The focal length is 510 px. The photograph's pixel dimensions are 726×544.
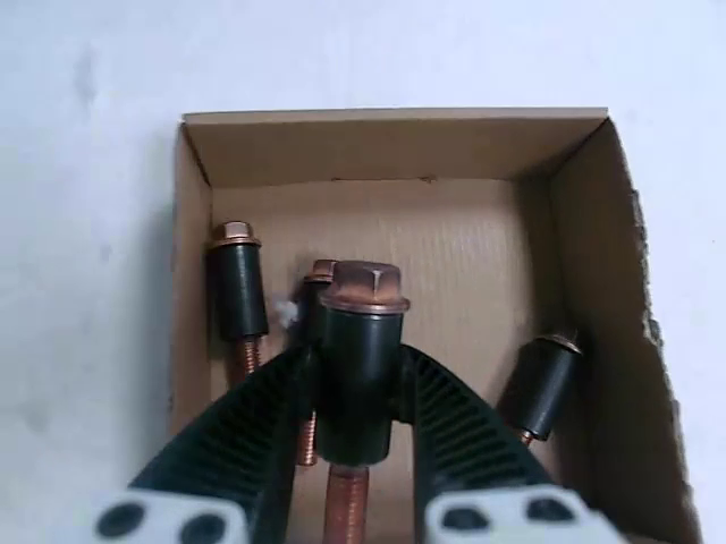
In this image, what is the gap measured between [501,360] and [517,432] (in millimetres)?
28

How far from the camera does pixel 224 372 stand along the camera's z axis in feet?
0.639

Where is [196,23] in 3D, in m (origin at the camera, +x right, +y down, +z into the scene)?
(-0.070, -0.105, 0.226)

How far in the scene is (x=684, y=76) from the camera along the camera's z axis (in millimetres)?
239

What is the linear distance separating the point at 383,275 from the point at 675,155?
0.594 feet

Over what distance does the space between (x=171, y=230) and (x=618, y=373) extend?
0.177 m

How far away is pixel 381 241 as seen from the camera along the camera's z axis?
21.1 cm

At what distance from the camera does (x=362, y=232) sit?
0.211 metres

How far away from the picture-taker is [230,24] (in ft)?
0.746

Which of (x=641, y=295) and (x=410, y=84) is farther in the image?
(x=410, y=84)

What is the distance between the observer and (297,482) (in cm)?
19.0

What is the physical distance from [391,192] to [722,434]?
0.164 meters

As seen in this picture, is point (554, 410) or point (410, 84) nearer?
point (554, 410)

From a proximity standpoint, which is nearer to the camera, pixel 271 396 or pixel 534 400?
pixel 271 396

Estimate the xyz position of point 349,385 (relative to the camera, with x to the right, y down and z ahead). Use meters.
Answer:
(-0.002, 0.029, 0.122)

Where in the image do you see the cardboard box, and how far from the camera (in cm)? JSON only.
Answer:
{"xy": [397, 149], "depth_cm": 19.3}

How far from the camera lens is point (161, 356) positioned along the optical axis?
0.640 ft

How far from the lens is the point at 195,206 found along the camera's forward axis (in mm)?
182
